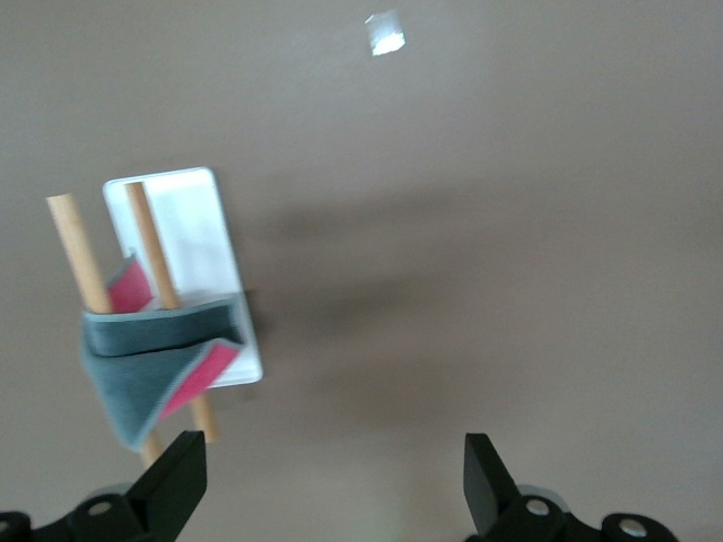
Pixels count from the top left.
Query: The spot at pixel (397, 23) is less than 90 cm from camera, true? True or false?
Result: true
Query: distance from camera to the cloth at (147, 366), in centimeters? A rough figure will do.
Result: Estimated at 34 cm.
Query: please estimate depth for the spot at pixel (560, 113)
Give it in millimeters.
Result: The spot at pixel (560, 113) sits about 416 mm away.
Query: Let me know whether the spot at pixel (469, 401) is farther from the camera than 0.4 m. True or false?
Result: true
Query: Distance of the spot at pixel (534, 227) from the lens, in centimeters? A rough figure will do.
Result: Its depth is about 45 cm.
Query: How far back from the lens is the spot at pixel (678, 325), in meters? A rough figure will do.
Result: 0.49 m or so.
